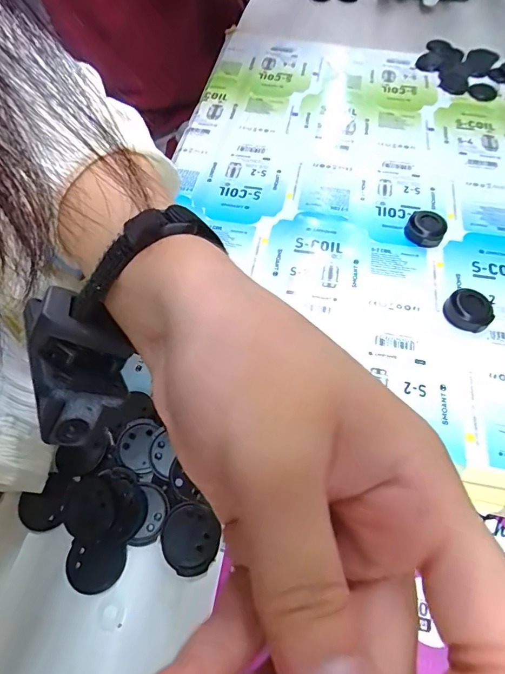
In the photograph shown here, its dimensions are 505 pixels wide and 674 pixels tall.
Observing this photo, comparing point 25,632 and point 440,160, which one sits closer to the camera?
point 25,632

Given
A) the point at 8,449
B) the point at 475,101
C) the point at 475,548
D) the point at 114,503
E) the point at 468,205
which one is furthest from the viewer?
the point at 475,101

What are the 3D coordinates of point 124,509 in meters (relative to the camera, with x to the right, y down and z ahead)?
(-0.067, 0.091, 0.217)

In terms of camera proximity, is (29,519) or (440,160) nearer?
(29,519)

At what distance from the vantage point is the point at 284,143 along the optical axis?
1.324ft

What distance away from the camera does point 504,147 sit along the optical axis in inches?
15.59

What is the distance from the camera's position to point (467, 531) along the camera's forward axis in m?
0.080

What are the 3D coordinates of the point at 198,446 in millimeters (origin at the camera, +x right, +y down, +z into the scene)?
(-12, 23, 88)

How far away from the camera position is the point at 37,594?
0.206m

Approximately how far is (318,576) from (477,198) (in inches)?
14.84

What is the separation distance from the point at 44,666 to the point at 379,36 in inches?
28.58

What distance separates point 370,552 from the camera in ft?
0.290

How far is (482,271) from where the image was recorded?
314 mm

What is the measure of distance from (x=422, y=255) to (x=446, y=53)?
13.19 inches

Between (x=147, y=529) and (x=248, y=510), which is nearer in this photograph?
(x=248, y=510)

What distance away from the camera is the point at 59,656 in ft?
0.633

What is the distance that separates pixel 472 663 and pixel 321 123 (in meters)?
0.444

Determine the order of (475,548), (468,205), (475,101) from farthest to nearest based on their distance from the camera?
(475,101) → (468,205) → (475,548)

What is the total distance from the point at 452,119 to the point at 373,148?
100 millimetres

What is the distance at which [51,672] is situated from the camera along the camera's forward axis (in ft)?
0.622

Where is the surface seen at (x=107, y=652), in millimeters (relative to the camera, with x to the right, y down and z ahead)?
(-68, 148, 194)

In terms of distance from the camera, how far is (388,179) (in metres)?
0.371

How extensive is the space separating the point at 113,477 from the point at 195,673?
15.6 centimetres
